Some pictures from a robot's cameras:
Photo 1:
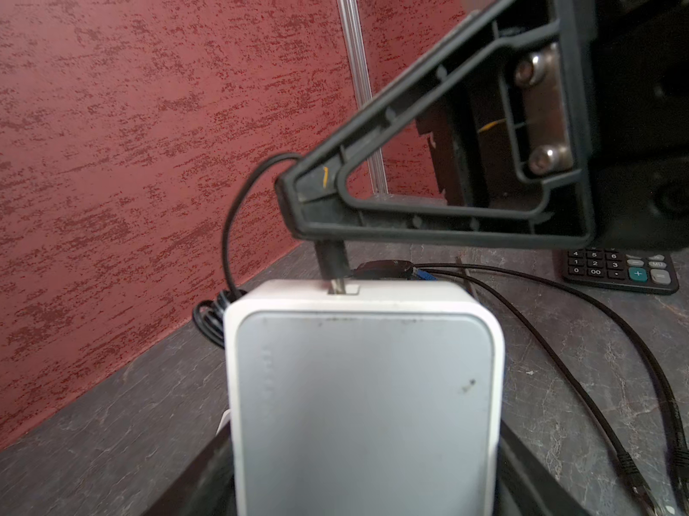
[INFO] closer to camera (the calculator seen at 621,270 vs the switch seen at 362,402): switch
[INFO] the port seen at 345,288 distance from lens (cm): 8
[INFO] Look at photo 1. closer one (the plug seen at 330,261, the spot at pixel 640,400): plug seen at 330,261
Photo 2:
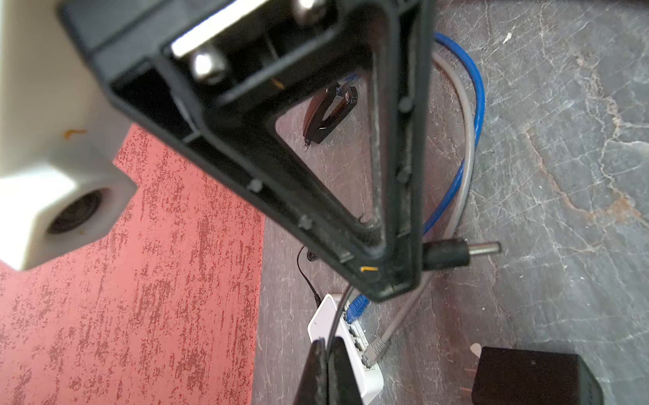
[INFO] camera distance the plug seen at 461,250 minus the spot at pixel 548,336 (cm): -8
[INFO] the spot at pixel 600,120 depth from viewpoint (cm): 15
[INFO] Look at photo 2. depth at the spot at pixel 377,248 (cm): 7
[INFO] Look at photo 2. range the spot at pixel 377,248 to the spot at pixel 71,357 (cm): 59
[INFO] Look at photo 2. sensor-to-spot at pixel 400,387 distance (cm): 23
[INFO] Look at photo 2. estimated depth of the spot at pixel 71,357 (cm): 42
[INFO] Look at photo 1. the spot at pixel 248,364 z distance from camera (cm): 7
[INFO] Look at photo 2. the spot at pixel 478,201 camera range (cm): 20
